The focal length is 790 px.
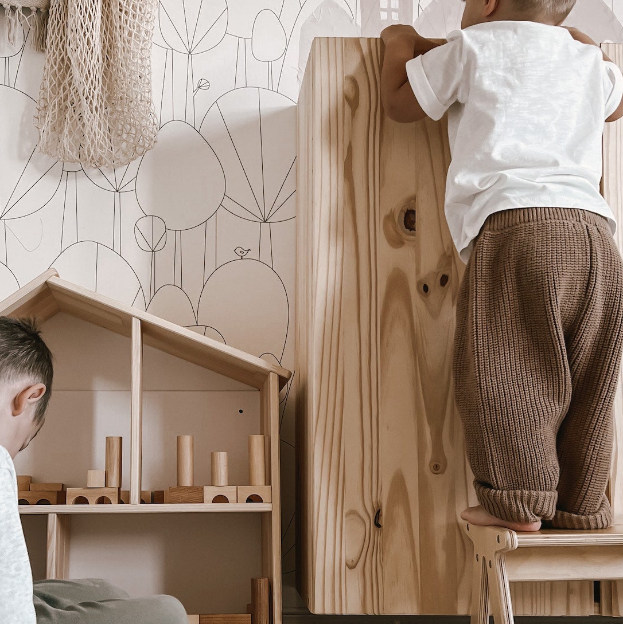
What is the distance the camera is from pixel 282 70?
5.35 ft

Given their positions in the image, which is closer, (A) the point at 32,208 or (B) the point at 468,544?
(B) the point at 468,544

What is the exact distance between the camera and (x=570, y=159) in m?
1.14

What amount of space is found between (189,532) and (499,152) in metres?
0.87

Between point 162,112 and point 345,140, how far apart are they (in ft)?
1.65

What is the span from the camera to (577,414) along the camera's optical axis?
1.07m

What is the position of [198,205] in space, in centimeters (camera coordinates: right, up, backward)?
(-22, 21, -158)

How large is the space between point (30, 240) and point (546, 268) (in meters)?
1.00

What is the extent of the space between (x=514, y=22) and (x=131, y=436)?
0.85 meters

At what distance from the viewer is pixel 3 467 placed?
0.83 m

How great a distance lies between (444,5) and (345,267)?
736 mm

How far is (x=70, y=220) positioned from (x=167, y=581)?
718mm

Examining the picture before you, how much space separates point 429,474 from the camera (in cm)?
121

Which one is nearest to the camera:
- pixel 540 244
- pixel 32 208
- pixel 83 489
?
pixel 540 244

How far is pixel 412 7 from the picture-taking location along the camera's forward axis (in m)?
1.66

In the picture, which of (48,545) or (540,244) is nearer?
(540,244)

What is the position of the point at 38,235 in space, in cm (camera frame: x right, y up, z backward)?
(-53, 15, -155)

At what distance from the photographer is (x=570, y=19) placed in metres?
1.66

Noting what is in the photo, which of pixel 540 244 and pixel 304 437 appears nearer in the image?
pixel 540 244

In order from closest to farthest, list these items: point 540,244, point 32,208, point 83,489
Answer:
1. point 540,244
2. point 83,489
3. point 32,208

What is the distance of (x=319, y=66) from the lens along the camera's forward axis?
51.1 inches

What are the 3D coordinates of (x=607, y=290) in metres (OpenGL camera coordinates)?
(0.41, 0.03, -1.08)

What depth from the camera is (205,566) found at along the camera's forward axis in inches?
56.7
